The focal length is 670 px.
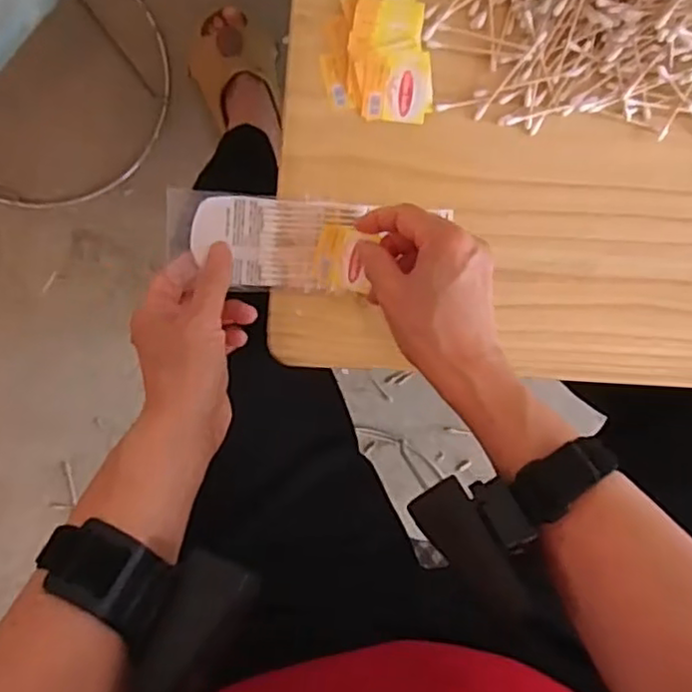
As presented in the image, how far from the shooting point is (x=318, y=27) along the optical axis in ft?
1.412

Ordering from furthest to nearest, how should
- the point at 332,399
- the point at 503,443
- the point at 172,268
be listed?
the point at 332,399 → the point at 172,268 → the point at 503,443

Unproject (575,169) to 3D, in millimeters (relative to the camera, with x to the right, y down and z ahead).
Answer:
(160, -124, 452)

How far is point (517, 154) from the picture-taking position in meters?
0.448

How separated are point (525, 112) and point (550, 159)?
1.43 inches

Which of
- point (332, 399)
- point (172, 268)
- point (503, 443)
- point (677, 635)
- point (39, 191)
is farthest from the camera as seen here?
point (39, 191)

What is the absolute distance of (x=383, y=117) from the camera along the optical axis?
0.439 meters

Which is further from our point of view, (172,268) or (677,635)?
(172,268)

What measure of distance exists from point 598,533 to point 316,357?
214 mm

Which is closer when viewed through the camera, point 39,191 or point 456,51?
point 456,51

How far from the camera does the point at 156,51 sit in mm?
871

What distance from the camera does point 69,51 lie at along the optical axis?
2.694 ft

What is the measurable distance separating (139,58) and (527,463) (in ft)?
2.576

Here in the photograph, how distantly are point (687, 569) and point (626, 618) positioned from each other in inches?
1.32

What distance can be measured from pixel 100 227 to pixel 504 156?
637mm

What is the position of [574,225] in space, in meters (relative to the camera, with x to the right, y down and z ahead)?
(0.160, -0.085, 0.457)

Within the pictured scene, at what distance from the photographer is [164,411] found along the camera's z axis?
1.171 ft

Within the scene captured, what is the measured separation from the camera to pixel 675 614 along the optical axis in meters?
0.283

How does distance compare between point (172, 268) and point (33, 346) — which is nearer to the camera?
point (172, 268)

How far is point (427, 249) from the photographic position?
0.370 metres

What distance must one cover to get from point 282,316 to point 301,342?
21 mm

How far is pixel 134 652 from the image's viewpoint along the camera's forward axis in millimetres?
318

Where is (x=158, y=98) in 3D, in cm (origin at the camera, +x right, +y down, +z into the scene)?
(-24.9, -33.2, 87.2)
